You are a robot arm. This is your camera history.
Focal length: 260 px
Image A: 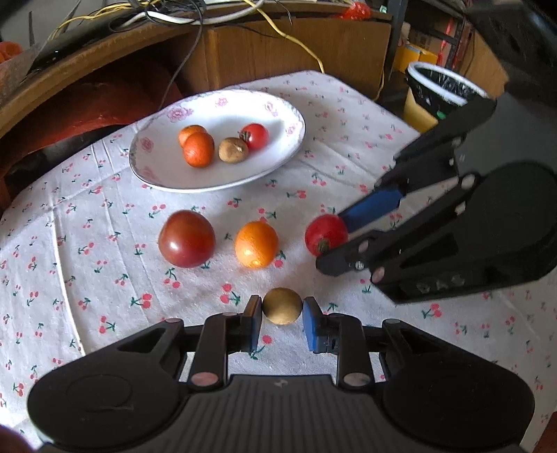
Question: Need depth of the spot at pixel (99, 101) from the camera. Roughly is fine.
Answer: Roughly 27 centimetres.

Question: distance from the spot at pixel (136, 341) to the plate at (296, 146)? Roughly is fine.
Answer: Roughly 20 centimetres.

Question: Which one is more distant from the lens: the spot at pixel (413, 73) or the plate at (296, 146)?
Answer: The spot at pixel (413, 73).

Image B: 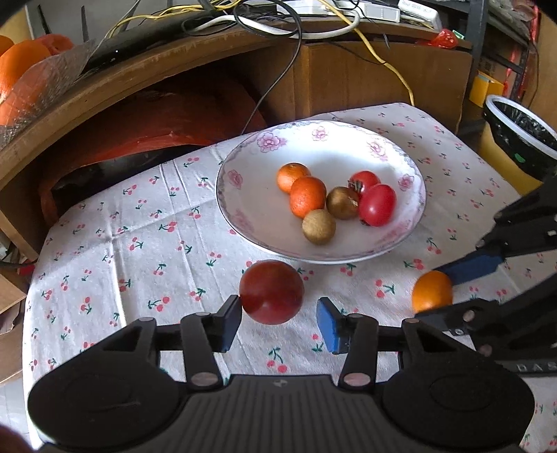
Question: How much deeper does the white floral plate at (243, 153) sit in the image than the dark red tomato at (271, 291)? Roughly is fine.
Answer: Roughly 11 centimetres.

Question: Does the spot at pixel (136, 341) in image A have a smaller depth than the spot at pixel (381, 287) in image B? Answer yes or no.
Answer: Yes.

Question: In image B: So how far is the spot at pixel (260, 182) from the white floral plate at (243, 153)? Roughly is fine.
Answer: Roughly 4 centimetres.

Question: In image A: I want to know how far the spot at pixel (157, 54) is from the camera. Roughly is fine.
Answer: Roughly 41 centimetres.

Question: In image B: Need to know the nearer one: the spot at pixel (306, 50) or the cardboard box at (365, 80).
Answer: The spot at pixel (306, 50).

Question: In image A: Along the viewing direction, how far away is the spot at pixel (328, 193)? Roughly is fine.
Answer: Roughly 23 centimetres.

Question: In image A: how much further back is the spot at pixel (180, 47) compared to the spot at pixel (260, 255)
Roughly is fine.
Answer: Roughly 18 centimetres.

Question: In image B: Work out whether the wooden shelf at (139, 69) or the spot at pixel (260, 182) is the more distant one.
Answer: The spot at pixel (260, 182).

